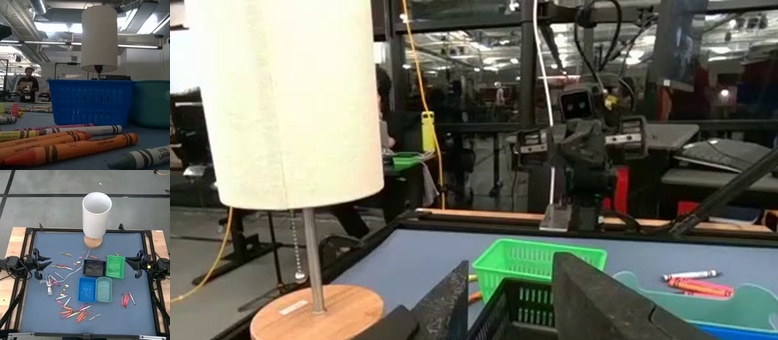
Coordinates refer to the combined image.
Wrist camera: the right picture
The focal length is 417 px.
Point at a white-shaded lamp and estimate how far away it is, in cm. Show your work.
Position in the image: (288, 85)
Opposite edges: (214, 162), (379, 150)
Span in pixels = sqrt((379 - 214)^2 + (162 - 150)^2) = 165 px
Real span: about 14.3 cm
Distance from the camera = focal length * real span / span in pixels = 417 * 14.3 / 165 = 36.1 cm
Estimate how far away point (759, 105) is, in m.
3.289
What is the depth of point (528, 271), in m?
0.577
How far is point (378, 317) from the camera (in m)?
0.443
